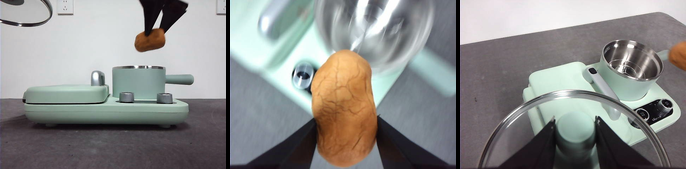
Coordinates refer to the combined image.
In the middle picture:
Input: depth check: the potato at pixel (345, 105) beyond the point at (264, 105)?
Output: no
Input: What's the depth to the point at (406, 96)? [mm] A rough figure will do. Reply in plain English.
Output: Estimated at 347 mm.
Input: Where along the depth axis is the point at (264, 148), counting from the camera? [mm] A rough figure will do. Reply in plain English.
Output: It's 335 mm away.
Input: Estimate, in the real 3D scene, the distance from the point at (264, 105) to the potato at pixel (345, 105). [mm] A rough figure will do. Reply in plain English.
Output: Approximately 291 mm.
